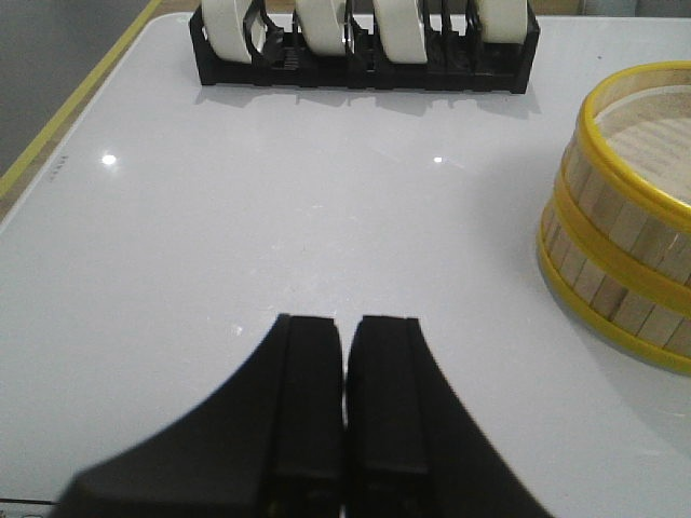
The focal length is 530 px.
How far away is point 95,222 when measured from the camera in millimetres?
490

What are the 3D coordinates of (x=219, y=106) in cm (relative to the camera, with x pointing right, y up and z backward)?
(-15.1, 15.4, -63.3)

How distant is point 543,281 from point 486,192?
116 mm

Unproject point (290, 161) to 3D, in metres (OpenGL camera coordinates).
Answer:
(-0.058, 0.078, -0.556)

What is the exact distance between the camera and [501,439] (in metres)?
0.344

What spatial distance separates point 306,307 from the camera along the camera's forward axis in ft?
1.380

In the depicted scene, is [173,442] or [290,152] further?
[290,152]

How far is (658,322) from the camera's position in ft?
1.177

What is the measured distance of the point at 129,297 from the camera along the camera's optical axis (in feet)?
1.407

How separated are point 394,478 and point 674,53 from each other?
82.6cm

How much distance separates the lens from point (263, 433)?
7.3 centimetres

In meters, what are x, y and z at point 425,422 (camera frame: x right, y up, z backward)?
(0.012, -0.028, -0.081)

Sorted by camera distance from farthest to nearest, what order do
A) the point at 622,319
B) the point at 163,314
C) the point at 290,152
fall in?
the point at 290,152 > the point at 163,314 > the point at 622,319

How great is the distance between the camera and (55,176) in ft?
1.772

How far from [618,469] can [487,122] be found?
15.28 inches

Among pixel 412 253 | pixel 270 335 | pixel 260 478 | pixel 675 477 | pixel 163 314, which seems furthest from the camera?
pixel 412 253

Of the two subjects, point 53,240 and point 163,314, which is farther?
point 53,240

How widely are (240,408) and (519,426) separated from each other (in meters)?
0.317

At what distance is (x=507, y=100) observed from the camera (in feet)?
2.092

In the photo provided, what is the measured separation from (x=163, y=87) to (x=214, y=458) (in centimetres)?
66.8

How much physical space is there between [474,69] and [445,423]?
622 millimetres

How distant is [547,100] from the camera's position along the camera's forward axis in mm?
635

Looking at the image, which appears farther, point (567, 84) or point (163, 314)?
point (567, 84)
